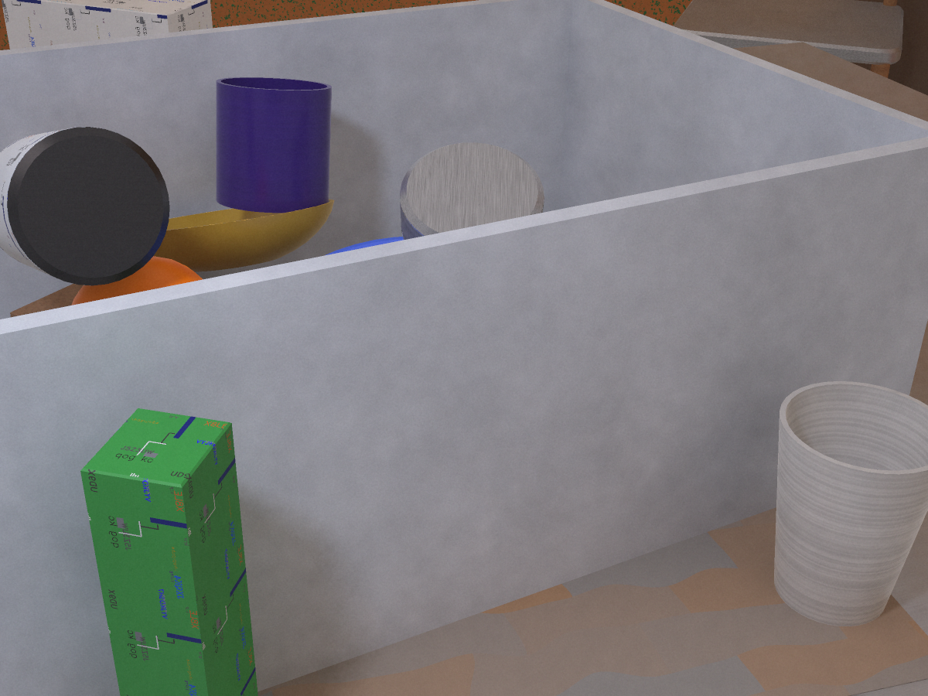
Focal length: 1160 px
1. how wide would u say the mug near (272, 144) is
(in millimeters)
Around 73mm.
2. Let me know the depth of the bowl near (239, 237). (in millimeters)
Around 722mm.
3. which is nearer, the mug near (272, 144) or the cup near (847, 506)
The cup.
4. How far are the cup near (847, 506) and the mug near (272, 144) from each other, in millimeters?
Around 406mm.
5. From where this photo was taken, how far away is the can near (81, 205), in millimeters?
Around 538mm.
